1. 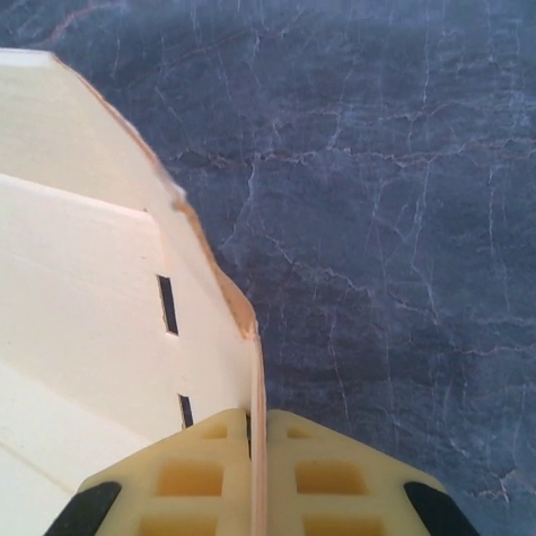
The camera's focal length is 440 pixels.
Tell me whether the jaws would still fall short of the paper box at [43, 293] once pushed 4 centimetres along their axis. Yes.
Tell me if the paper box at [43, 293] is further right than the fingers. No.
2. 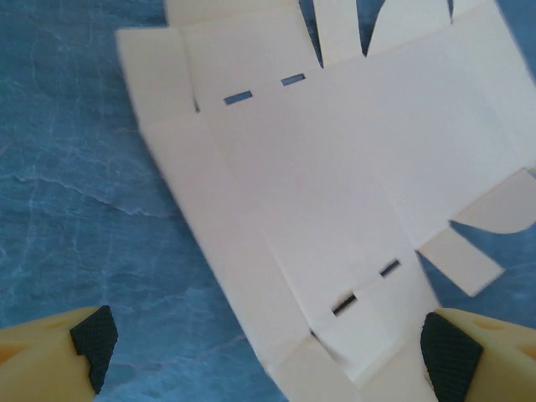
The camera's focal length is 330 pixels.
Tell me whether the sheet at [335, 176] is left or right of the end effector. Right.
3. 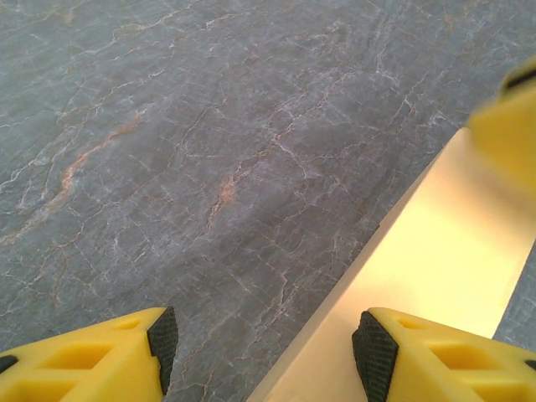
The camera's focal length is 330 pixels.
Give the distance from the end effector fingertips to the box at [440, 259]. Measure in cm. 6.7 centimetres.
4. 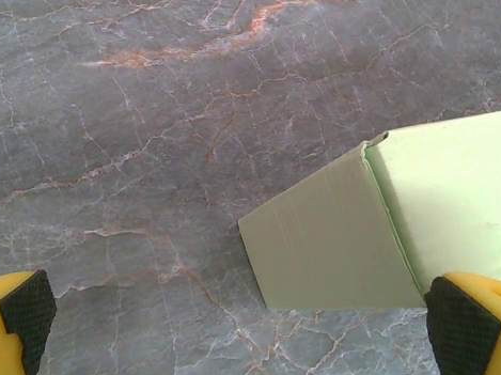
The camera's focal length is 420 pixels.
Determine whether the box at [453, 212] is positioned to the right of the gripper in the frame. Yes.
